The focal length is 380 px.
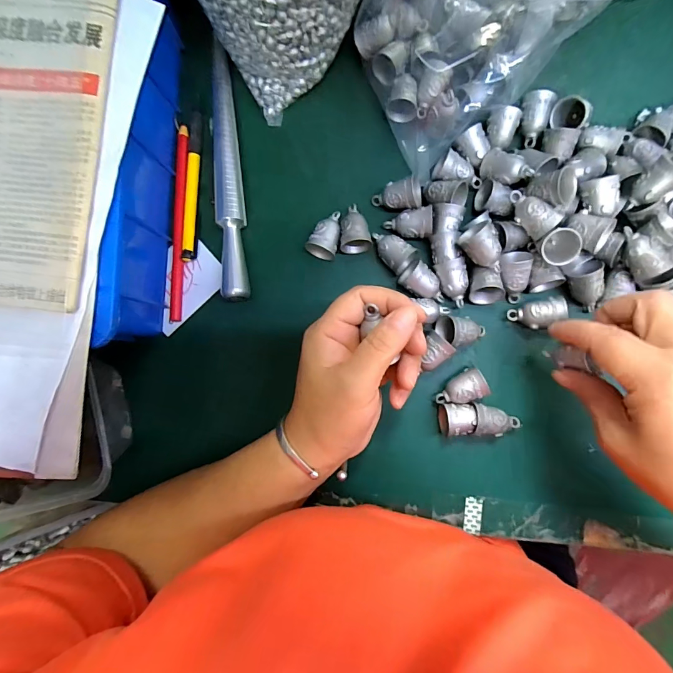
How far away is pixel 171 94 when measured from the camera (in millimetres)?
303

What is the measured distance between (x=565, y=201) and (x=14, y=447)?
38.8cm

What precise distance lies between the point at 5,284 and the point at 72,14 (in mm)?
163

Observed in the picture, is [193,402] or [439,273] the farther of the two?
[193,402]

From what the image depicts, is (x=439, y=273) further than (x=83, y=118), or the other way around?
(x=439, y=273)

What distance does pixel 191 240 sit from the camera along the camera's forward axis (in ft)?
1.004

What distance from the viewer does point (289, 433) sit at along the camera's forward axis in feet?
0.747

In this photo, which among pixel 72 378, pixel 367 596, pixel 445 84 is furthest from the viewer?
pixel 445 84

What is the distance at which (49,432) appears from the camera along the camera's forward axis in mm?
212

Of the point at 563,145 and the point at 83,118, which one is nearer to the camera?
the point at 83,118

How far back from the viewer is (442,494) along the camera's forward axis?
0.951ft

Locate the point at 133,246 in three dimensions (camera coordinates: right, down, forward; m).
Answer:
(-0.138, -0.061, 0.255)

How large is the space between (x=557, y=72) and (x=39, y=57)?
0.366 m

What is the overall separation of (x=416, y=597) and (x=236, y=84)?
380 mm

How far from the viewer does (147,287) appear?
0.926ft

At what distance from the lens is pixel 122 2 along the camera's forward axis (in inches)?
8.91

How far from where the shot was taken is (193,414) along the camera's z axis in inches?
12.65

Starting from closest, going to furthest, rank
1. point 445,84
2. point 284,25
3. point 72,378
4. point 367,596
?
point 367,596 → point 72,378 → point 284,25 → point 445,84

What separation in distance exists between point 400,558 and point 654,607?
0.442 m

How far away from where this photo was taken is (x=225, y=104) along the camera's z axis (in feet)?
0.978

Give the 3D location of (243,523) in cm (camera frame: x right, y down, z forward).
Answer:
(-5.5, 11.1, 22.3)

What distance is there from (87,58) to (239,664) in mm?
316

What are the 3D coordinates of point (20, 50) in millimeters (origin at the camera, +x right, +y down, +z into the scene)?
(-186, -169, 221)
